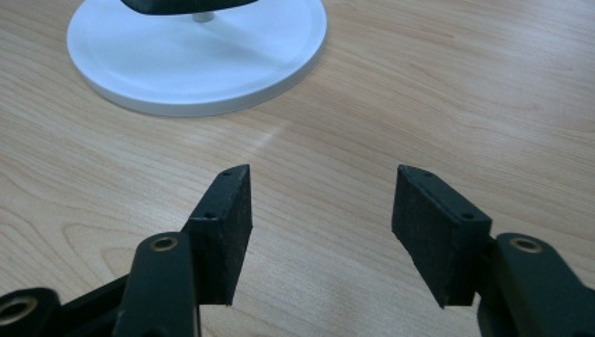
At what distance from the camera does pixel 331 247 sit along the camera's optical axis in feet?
0.529

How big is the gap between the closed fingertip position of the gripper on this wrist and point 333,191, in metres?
0.069

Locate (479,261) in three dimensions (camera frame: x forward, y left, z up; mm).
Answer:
(70, -42, -22)

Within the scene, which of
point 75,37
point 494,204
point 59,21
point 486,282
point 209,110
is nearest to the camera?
point 486,282

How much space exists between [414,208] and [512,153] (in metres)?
0.158

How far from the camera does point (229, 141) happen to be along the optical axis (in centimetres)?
19.8

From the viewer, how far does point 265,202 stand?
0.572ft

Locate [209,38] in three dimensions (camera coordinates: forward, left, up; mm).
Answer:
(239, 68, 102)

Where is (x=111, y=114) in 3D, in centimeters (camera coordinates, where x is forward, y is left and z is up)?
(20.7, 12.6, 3.7)

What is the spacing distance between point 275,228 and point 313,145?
0.061 metres

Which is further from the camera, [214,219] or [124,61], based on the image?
[124,61]

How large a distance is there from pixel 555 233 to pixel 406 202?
0.453 feet

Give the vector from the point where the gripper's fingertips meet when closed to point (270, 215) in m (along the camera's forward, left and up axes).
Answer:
(0.058, 0.024, -0.020)

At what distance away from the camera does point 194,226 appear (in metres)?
0.071

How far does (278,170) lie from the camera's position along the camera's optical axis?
18.6 cm

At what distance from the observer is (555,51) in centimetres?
26.4

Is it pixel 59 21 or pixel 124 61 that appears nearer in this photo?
pixel 124 61

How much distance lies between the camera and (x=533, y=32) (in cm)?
27.8

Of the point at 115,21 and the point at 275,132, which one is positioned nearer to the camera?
the point at 275,132

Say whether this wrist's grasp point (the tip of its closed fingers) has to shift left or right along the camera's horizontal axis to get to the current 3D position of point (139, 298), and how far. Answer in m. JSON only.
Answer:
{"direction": "left", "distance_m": 0.037}

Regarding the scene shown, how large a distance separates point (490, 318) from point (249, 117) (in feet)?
0.576

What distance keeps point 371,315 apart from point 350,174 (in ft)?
0.257

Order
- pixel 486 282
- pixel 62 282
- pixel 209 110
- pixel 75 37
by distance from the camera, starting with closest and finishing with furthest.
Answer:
pixel 486 282
pixel 62 282
pixel 209 110
pixel 75 37

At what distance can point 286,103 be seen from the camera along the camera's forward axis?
217 millimetres

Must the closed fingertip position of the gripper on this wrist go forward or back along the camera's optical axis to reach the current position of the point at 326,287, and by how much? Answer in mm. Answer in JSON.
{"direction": "forward", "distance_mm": 38}

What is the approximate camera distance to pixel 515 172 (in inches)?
7.56

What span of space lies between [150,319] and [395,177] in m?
0.162
